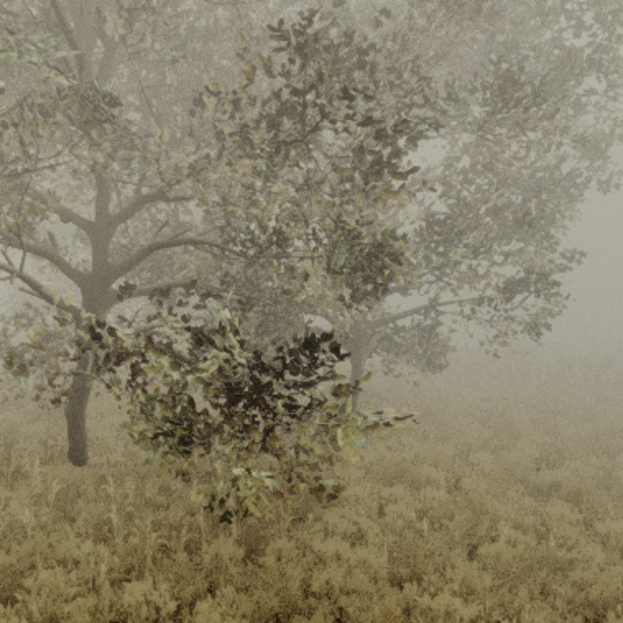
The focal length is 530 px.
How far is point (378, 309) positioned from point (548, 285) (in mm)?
5541

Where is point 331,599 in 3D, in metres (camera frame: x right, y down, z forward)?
(0.19, 3.01, 5.29)

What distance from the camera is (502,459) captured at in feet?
36.3

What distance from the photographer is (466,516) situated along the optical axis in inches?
281

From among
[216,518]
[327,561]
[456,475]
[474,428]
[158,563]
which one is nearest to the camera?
[158,563]

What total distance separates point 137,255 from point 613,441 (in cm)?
1257

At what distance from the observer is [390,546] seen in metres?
6.59

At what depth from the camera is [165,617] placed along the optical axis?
15.5ft

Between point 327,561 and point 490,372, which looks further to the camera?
point 490,372

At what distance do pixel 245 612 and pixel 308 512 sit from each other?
3382 mm

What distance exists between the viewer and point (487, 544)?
672 centimetres

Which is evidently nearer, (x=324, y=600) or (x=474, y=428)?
(x=324, y=600)

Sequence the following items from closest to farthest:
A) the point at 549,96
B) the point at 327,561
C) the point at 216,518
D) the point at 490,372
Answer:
the point at 327,561 → the point at 216,518 → the point at 549,96 → the point at 490,372

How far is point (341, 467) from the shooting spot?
9.63 metres

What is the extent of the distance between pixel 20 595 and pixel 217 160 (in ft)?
18.0

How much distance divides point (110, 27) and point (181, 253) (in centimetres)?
494

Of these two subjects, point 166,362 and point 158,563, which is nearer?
point 158,563

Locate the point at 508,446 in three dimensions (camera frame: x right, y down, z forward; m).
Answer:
(4.39, 3.16, 12.61)

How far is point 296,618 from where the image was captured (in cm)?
516

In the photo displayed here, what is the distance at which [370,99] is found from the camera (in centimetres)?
536

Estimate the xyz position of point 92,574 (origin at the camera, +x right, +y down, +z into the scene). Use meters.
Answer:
(-2.33, 2.81, 5.05)

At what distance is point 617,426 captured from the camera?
16.3 meters

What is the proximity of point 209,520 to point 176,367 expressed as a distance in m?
1.98
